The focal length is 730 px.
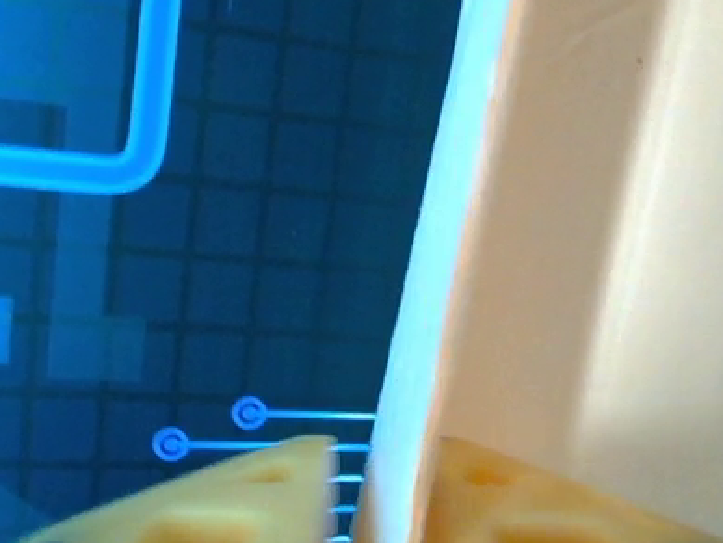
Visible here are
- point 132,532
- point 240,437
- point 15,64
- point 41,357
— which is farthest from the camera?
point 240,437

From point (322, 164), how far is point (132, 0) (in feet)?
0.392

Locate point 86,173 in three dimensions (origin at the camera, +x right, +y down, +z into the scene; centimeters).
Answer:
(-13.2, -4.7, 34.4)

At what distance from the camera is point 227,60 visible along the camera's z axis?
346mm

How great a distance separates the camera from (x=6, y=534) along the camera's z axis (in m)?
0.378

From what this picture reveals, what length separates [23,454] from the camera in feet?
1.215

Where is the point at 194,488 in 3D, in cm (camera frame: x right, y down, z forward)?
(-1.7, 2.2, 7.7)

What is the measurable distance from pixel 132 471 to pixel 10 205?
0.490 feet

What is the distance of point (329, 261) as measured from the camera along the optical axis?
1.254ft

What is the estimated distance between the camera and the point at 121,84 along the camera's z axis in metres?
0.338

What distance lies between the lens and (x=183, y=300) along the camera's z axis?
0.370 meters

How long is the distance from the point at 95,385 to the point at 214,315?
0.224 ft

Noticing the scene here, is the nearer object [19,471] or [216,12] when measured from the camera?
[216,12]

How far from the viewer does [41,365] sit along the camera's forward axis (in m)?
0.362

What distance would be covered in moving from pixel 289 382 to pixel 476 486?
0.319 meters

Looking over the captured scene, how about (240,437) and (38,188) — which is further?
(240,437)

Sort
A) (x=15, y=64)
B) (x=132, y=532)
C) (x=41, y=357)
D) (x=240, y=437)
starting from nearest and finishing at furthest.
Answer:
1. (x=132, y=532)
2. (x=15, y=64)
3. (x=41, y=357)
4. (x=240, y=437)

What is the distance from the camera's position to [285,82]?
0.355 m

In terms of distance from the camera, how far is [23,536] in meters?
0.380

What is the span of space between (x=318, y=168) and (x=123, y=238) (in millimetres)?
103

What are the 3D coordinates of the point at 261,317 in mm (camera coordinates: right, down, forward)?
(-52, 23, 381)

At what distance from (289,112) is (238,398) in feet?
0.499

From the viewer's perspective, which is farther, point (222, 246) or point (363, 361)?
point (363, 361)
